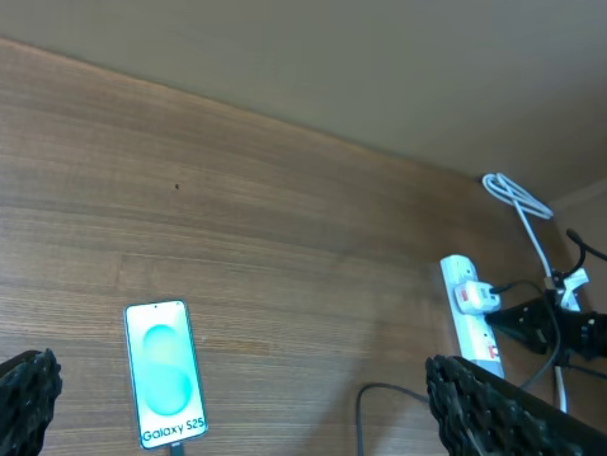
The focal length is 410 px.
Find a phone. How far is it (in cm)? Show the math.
Position in the image: (170, 415)
Opposite edges: (132, 378), (197, 369)
Size in pixels = √((197 - 132)² + (378 - 369)²) = 66 px
Physical size ≈ 6.8 cm
Depth = focal length × physical size / size in pixels = 410 × 6.8 / 66 = 42.2 cm
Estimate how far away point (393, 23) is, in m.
0.540
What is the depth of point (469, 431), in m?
0.086
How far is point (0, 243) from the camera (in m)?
0.430
